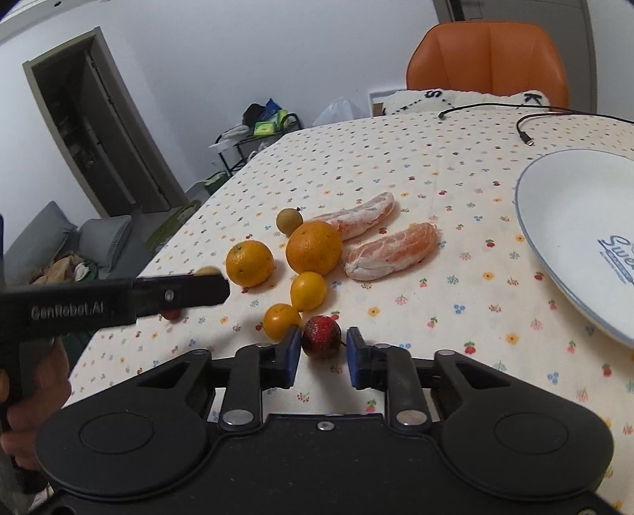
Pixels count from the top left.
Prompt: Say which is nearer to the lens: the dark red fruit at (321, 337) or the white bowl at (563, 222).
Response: The dark red fruit.

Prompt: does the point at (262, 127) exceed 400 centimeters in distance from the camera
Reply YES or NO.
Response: NO.

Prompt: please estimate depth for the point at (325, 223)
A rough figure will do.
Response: 21 centimeters.

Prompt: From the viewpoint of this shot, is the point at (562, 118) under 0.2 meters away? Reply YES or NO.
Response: NO.

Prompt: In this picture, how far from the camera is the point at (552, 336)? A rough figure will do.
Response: 13 centimeters.

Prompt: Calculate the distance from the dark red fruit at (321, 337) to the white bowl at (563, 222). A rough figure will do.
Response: 19 centimeters.

